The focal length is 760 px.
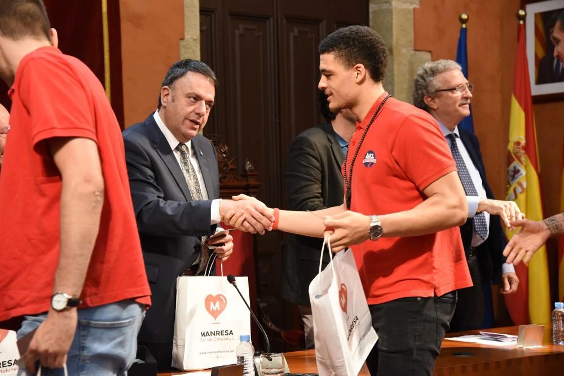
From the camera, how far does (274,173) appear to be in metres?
4.57

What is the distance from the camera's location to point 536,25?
5.18m

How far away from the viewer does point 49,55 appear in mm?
1485

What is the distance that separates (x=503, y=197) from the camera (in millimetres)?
5316

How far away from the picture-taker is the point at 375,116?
6.80ft

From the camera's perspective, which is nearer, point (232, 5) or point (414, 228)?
point (414, 228)

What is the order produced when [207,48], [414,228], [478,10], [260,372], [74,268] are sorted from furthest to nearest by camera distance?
1. [478,10]
2. [207,48]
3. [260,372]
4. [414,228]
5. [74,268]

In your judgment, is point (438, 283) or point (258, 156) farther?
point (258, 156)

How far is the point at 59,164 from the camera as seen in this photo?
4.71 ft

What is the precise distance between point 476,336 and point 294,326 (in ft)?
4.79

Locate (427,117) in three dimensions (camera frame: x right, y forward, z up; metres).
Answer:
(0.38, 2.00, 0.19)

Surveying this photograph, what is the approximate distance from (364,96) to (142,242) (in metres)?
1.07

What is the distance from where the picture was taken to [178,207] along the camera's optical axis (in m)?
2.67

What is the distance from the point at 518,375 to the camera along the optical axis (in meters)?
2.84

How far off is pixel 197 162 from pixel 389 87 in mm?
2133

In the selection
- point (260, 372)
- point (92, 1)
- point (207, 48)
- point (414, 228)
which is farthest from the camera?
point (207, 48)

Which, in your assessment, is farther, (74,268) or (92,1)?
(92,1)

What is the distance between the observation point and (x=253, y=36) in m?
4.53

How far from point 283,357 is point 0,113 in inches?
59.5

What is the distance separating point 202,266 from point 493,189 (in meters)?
2.94

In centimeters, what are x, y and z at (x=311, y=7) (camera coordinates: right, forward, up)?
(18, 476, 114)

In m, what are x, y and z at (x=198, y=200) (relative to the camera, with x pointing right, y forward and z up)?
(-0.32, 2.87, -0.05)

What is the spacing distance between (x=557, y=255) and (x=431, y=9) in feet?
6.08
